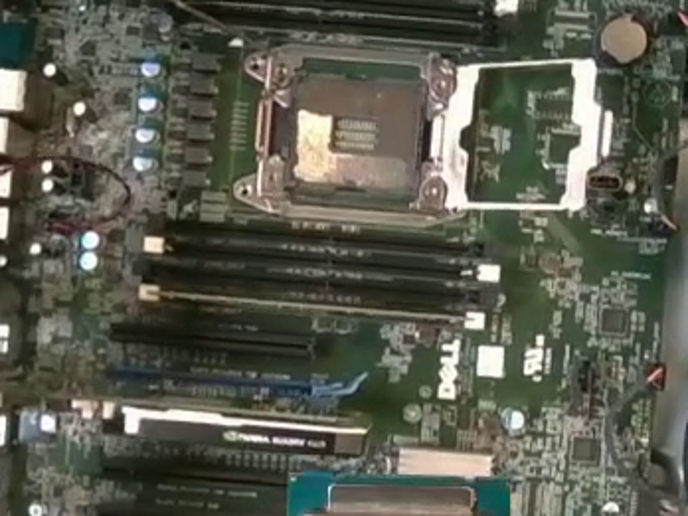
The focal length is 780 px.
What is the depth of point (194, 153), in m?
0.342
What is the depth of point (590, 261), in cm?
34.8
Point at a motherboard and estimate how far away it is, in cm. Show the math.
Pixel: (343, 228)
Edges: (24, 266), (659, 310)
Apparent size = √((659 − 24)² + (310 − 266)²) = 637 px
Physical size ≈ 28.5 cm
Depth = focal length × physical size / apparent size = 780 × 28.5 / 637 = 34.9 cm
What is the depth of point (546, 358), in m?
0.350
